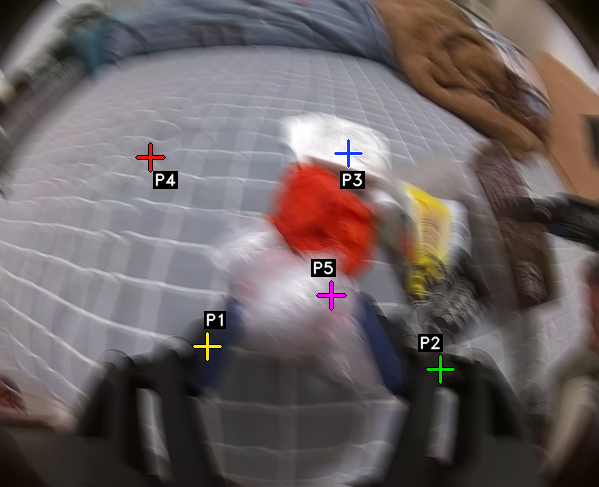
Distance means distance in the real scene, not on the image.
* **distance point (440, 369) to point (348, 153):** 17.6 cm
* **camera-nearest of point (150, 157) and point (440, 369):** point (440, 369)
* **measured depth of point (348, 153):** 18.6 cm
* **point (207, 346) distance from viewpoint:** 7.2 cm
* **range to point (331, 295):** 9.2 cm
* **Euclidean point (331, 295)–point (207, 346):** 5.2 cm
